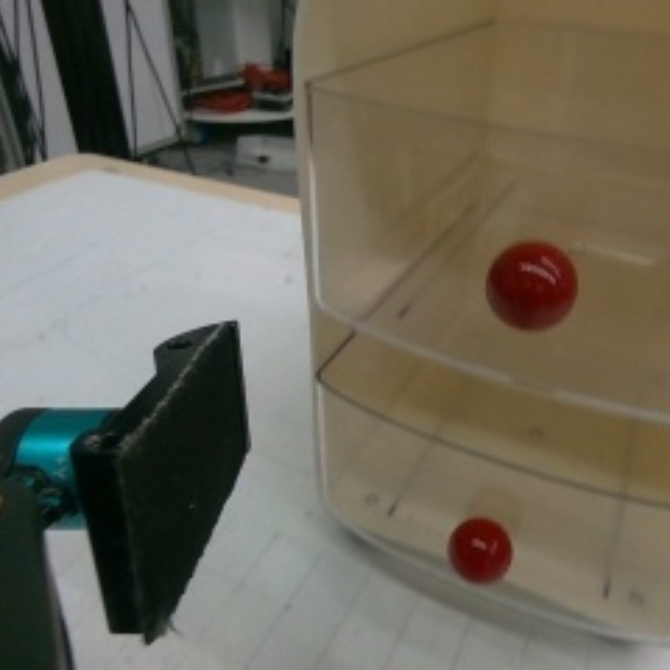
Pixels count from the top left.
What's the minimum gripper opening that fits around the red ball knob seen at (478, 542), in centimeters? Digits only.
1.7
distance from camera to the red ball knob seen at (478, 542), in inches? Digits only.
6.2
